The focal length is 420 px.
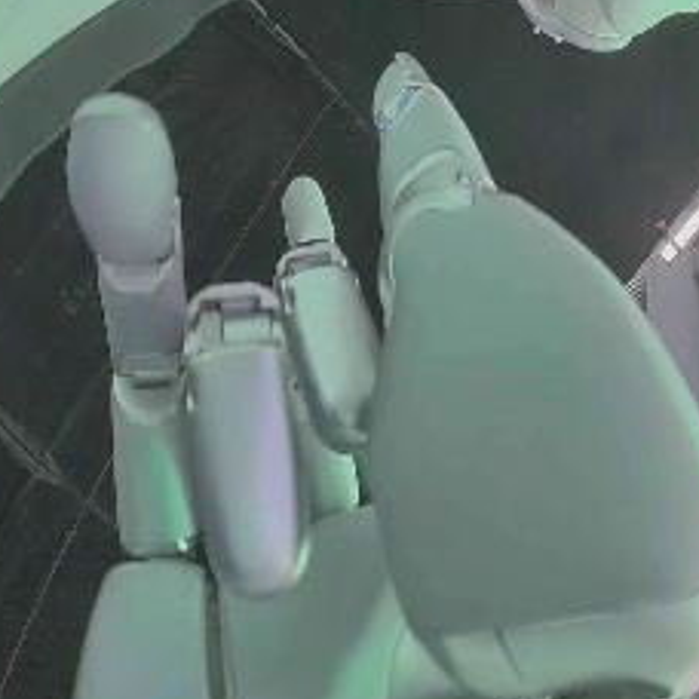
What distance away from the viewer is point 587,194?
3.185 ft

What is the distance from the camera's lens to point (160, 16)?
25.0 centimetres

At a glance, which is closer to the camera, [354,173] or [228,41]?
[228,41]

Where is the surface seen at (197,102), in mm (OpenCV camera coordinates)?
(-307, -364, 718)

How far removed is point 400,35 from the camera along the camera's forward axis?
33.19 inches

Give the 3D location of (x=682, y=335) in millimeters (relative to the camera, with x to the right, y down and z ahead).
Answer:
(1922, 13, 1907)

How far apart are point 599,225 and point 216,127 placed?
1018 mm

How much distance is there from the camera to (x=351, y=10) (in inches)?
32.42

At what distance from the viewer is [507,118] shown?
2.982ft

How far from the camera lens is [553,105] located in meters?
0.87

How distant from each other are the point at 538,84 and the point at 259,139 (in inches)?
26.90

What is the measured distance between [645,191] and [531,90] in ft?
1.43

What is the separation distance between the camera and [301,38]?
85.0cm

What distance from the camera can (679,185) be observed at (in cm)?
90.4

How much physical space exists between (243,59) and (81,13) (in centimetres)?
66.8

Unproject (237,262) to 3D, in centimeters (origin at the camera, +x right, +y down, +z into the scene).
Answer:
(-21.8, -12.9, 78.5)

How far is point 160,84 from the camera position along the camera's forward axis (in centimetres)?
66.8

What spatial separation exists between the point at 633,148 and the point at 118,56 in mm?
1172

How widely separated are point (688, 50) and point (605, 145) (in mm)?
338
